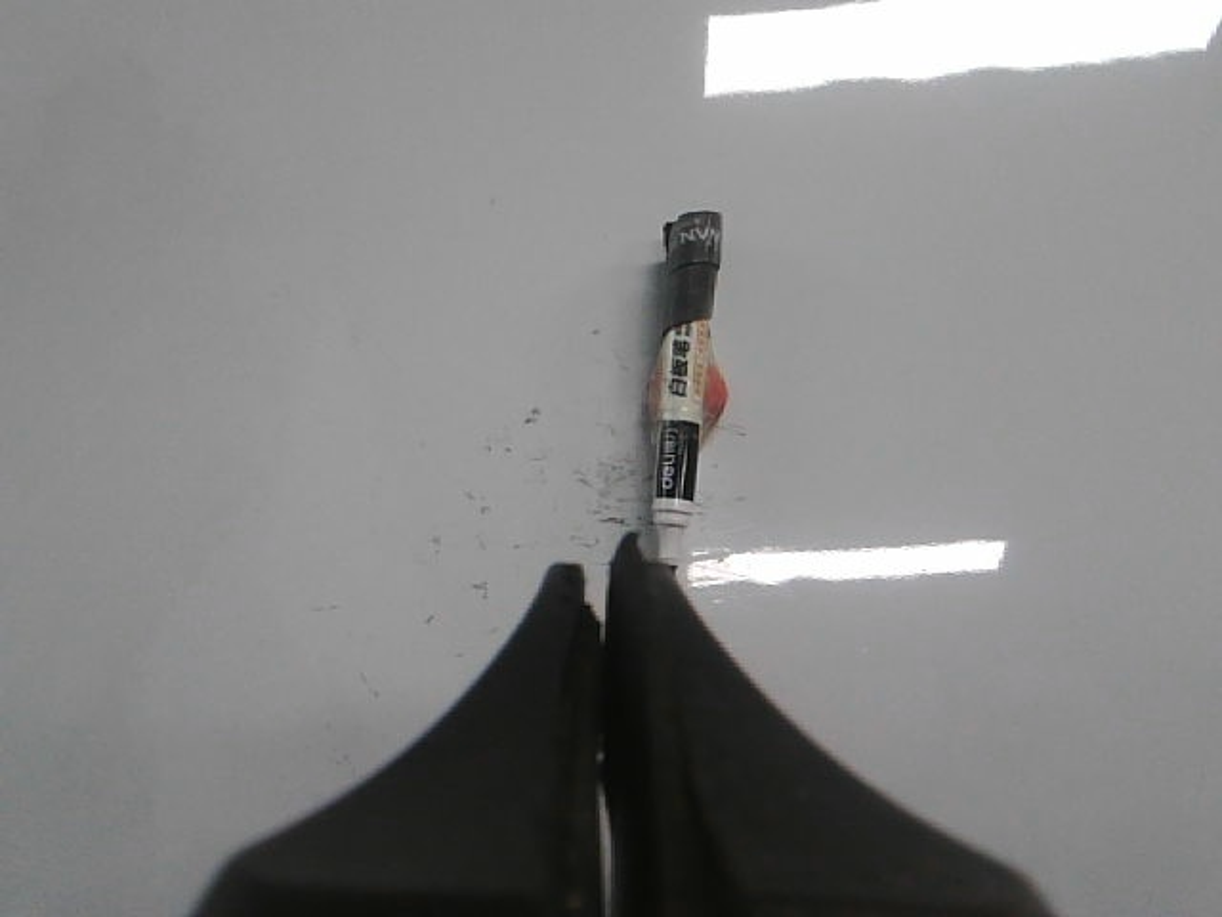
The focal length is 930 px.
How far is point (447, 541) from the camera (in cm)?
34.8
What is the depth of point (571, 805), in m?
0.069
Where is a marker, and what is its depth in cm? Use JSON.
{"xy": [680, 390], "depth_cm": 33.2}
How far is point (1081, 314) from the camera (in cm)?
36.2
